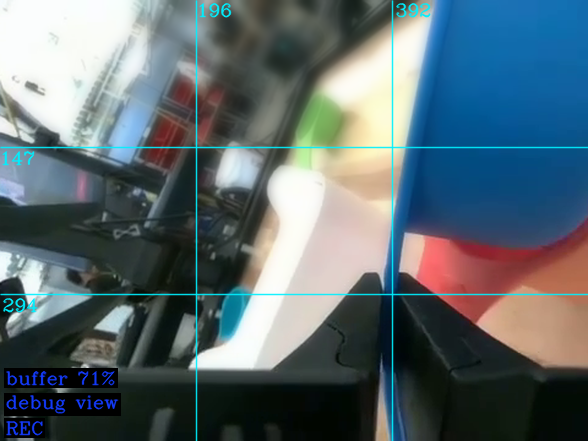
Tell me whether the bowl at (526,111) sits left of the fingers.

No.

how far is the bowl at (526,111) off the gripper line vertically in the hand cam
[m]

It's 0.050 m up.

